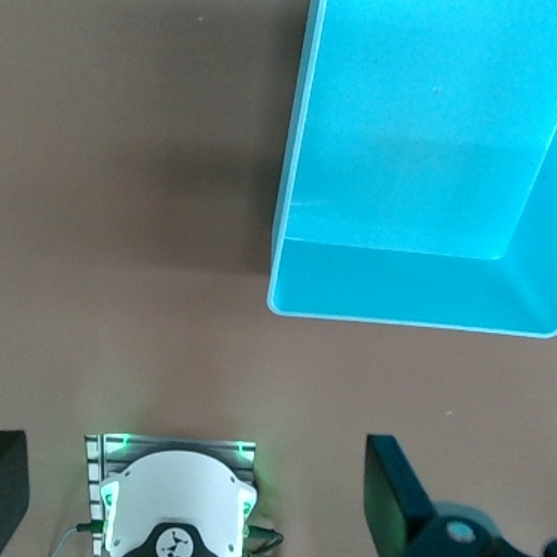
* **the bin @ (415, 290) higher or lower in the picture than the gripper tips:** higher
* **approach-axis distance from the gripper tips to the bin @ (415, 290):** 31.9 cm
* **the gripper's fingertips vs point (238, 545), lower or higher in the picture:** higher
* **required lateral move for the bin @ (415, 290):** right
